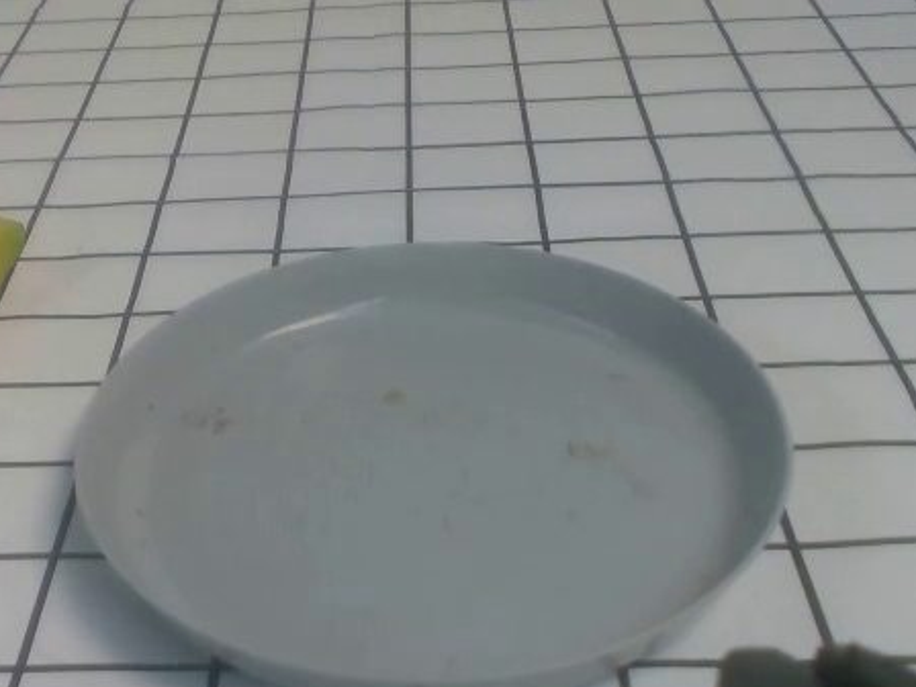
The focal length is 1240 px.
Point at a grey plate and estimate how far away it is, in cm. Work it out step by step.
Location: (411, 477)
Edges: (76, 476), (788, 476)
Size in the image = 788 − 76 = 712 px
Physical size ≈ 18.3 cm
Depth = focal length × physical size / size in the image = 1240 × 18.3 / 712 = 31.9 cm
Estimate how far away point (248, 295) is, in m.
0.39
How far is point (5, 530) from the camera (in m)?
0.34
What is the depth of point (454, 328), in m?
0.40
